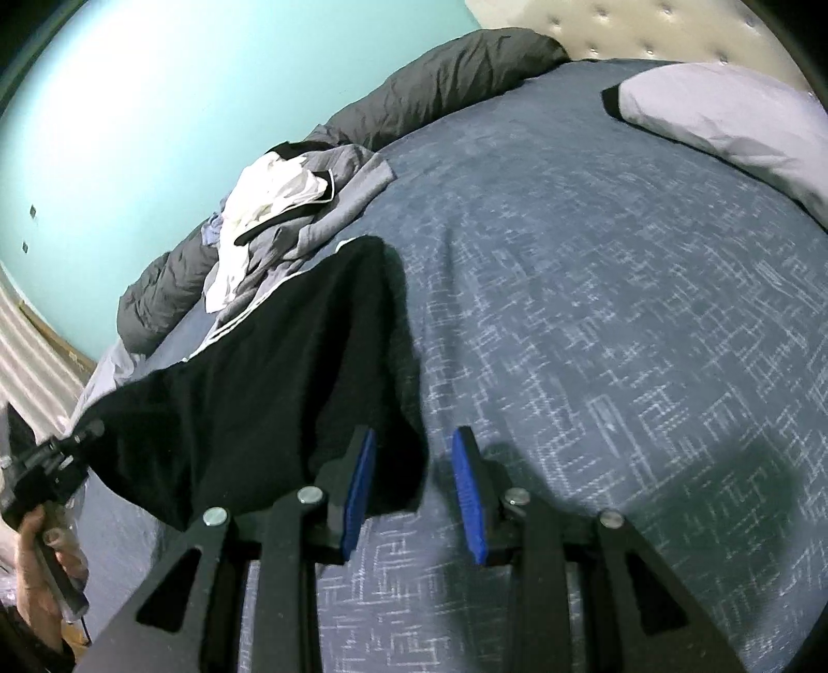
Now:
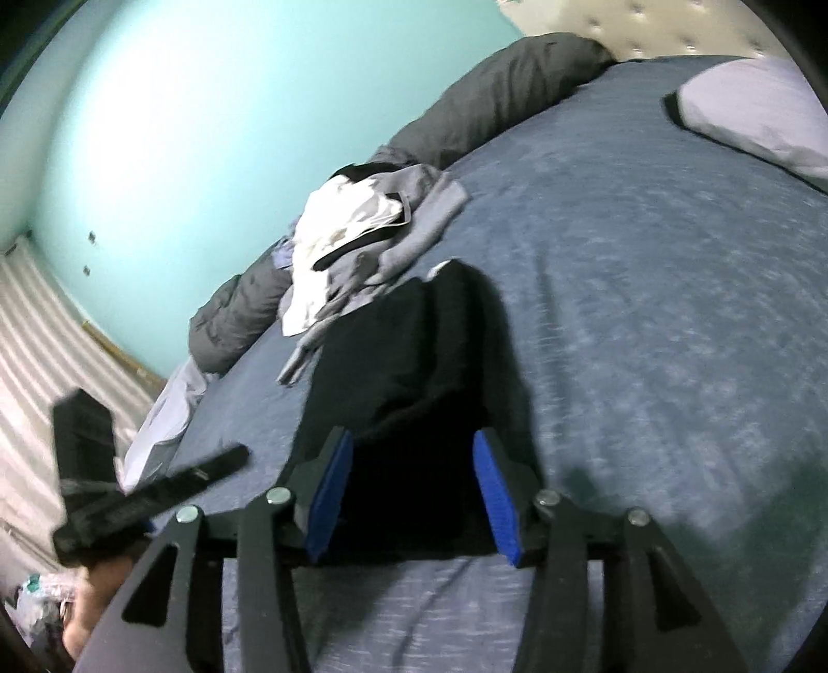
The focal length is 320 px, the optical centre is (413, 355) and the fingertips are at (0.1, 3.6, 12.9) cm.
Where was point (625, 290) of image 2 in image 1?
[530, 260]
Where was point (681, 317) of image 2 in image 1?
[585, 284]
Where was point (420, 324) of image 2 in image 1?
[329, 297]
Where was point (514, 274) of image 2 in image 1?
[421, 246]
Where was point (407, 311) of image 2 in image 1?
[317, 285]
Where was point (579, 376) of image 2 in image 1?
[471, 339]
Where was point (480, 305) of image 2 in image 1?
[386, 277]
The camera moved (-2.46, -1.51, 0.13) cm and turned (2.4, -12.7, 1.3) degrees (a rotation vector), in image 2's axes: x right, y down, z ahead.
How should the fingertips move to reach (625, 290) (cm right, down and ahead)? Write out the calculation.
Same point in image 1: (530, 260)
Lens distortion: too large to triangulate
Estimated depth ~ 17.7 cm
Right of the camera ~ 14.3 cm
Down from the camera ~ -4.4 cm
From the fingertips = (right, down, depth) - fingertips = (14.3, -4.4, 17.7) - (0.1, 3.6, 12.9) = (14.2, -8.0, 4.8) cm
Would closing now pinch that exact spot? no
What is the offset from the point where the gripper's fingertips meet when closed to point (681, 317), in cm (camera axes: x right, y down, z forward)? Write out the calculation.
Same point in image 1: (585, 284)
Lens distortion: large, but it mostly cancels out here
With the camera's turn undone = (585, 284) rotated by (-2.4, 12.7, -1.3) degrees = (686, 282)
Parallax in y = 282 - 317 = -35 px
Pixels from centre = 282 - 355 = -73 px
Depth = (focal length * move down - pixels from centre * move ahead) / parallax = (320 * (-1.51) - (-73) * 0.13) / (-35) = (-483.2 - (-9.49)) / (-35) = -473.71 / (-35) = 13.5 cm
Right of the camera ~ 15.5 cm
Down from the camera ~ -2.2 cm
From the fingertips = (right, down, depth) - fingertips = (15.5, -2.2, 13.5) - (0.1, 3.6, 12.9) = (15.4, -5.8, 0.6) cm
Would closing now pinch that exact spot? no
